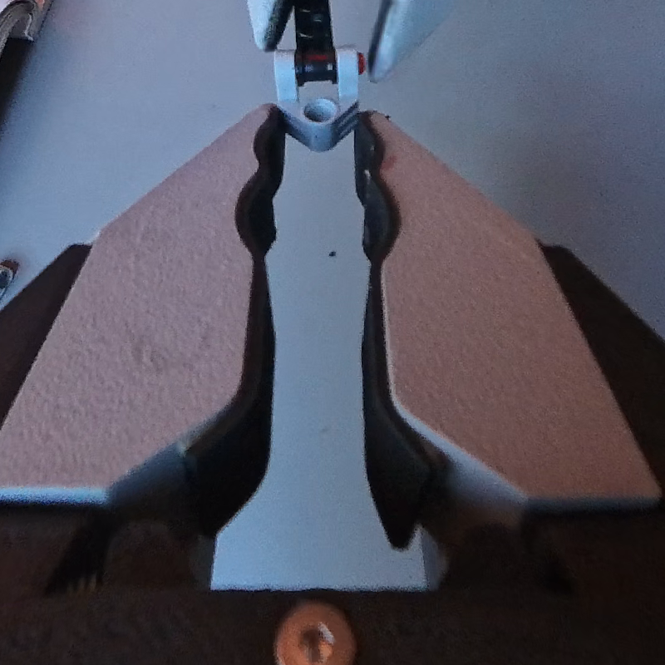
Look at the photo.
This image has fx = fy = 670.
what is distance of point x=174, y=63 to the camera About 22.3 cm.
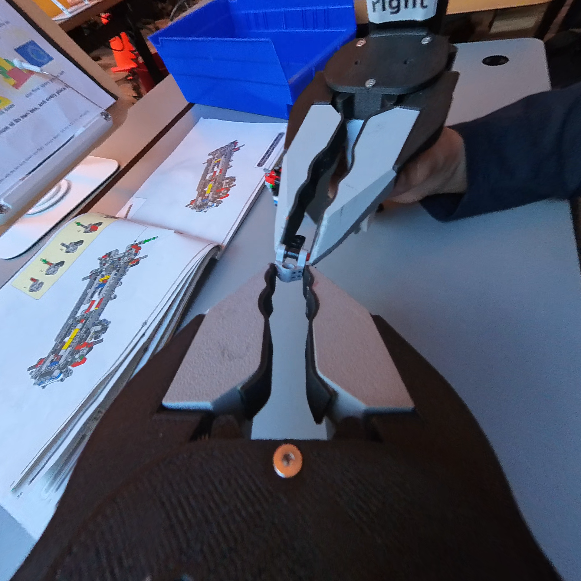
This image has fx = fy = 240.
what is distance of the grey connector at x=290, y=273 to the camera About 13.0 cm.
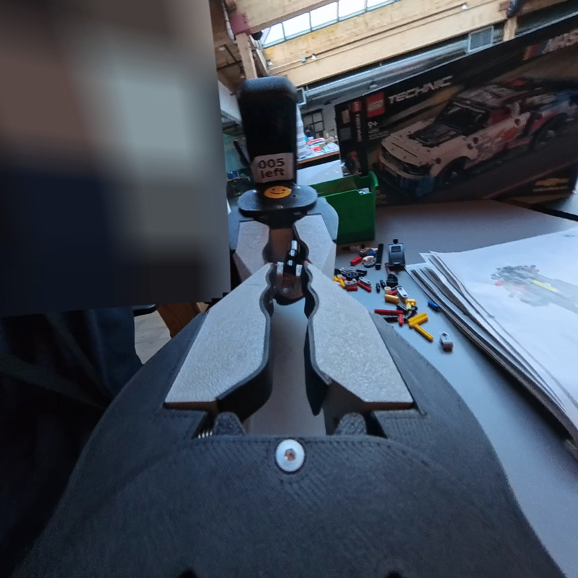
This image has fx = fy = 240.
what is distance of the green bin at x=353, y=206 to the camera About 45.2 cm.
